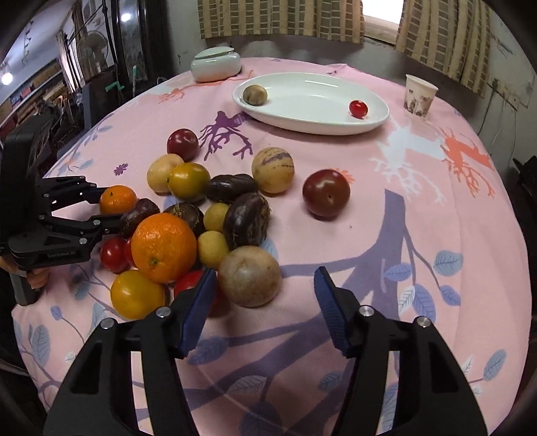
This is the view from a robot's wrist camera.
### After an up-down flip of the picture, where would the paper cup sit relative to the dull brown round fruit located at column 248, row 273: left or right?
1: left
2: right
2: right

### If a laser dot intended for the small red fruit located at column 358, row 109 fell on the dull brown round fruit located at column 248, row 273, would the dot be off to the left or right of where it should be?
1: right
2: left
2: left

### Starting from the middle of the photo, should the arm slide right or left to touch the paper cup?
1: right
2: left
1: right

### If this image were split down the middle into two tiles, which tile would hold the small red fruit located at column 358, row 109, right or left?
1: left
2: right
2: right

